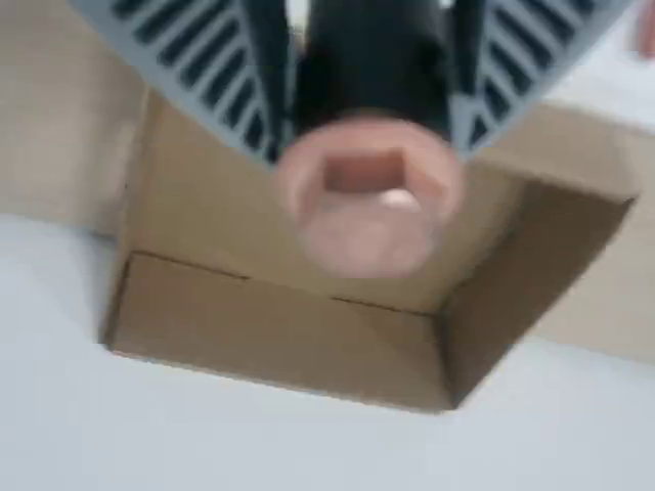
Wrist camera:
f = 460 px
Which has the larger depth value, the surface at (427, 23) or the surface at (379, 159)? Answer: the surface at (427, 23)
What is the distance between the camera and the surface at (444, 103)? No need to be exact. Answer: 11 centimetres
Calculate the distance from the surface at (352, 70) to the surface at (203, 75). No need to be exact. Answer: 3 centimetres
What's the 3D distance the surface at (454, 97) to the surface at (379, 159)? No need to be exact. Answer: 3 centimetres
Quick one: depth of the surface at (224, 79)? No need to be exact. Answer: 11 centimetres
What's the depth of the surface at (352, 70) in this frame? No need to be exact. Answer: 11 centimetres
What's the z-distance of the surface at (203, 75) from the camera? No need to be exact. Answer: 10 centimetres
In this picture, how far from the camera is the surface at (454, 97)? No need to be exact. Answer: 11 centimetres
